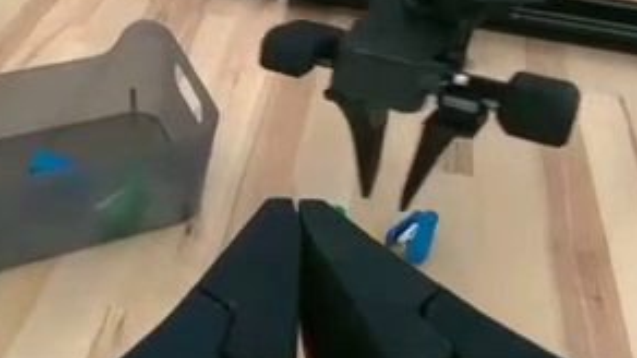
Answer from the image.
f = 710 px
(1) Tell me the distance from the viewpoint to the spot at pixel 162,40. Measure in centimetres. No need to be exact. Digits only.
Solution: 50
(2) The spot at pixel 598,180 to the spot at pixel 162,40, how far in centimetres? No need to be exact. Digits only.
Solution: 35
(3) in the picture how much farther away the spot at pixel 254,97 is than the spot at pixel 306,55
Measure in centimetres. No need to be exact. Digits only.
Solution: 16
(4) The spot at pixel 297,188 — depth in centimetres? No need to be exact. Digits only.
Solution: 52
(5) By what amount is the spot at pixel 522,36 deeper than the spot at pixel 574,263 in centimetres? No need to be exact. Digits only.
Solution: 20
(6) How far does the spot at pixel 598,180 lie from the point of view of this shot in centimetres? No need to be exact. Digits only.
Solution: 57
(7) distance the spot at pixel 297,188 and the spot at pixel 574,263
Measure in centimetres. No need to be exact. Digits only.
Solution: 19
